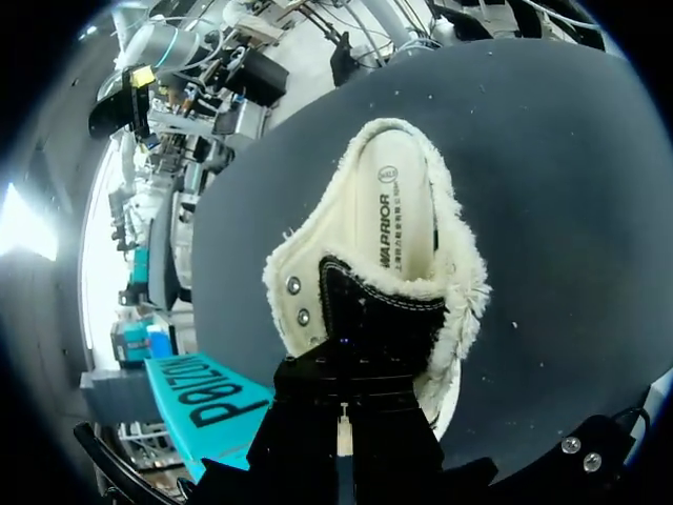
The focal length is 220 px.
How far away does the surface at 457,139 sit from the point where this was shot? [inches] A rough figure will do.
6 inches
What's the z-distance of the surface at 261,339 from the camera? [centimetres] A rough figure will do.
27 centimetres
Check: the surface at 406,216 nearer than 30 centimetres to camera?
Yep
